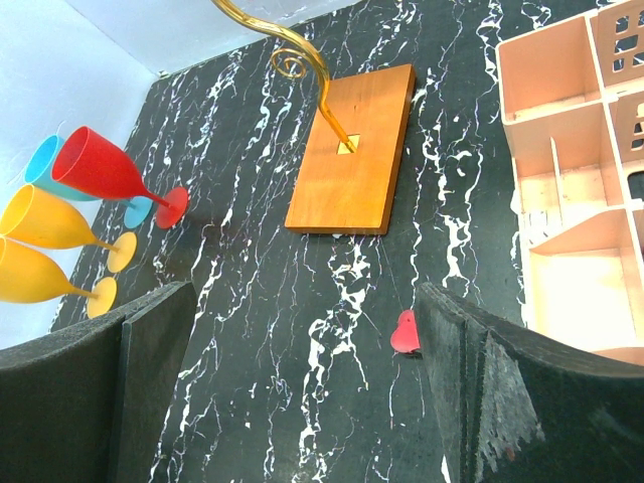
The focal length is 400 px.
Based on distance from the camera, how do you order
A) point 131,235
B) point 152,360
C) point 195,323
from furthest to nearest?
1. point 131,235
2. point 195,323
3. point 152,360

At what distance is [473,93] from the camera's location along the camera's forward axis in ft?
1.38

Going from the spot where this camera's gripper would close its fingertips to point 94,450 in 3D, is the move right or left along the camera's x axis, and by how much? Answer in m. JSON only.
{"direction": "left", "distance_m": 0.041}

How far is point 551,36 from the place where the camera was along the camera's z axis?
0.31m

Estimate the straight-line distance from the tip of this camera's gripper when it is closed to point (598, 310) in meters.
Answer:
0.23

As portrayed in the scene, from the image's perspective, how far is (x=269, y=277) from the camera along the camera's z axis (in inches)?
18.59

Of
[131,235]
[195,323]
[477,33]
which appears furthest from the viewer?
[131,235]

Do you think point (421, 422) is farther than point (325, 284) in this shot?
No

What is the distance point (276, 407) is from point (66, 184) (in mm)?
391

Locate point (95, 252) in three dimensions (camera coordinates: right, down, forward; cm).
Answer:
(-42.0, 1.2, 72.4)

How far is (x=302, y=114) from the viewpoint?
55.9 cm

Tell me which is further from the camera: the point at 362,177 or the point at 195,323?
the point at 195,323

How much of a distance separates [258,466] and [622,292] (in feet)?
1.13

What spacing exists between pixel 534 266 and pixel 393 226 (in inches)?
5.83

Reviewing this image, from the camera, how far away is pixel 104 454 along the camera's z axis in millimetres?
88

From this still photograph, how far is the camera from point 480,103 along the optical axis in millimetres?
411

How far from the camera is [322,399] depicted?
37.7cm

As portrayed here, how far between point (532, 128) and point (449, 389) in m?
0.25

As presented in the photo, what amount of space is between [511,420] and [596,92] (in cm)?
30.0

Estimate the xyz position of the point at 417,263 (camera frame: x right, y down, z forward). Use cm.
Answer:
(9.0, 1.7, 38.0)

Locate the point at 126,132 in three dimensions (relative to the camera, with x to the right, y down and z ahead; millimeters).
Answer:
(-425, -245, 850)

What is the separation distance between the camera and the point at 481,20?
455 millimetres

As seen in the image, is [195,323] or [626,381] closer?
[626,381]

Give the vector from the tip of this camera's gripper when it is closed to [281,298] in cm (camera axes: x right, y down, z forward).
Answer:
(-3.9, 4.3, 30.1)

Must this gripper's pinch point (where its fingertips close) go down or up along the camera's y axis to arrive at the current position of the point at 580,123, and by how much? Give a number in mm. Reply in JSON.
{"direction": "up", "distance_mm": 103}

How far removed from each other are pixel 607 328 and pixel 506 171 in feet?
0.54

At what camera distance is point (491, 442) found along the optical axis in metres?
0.09
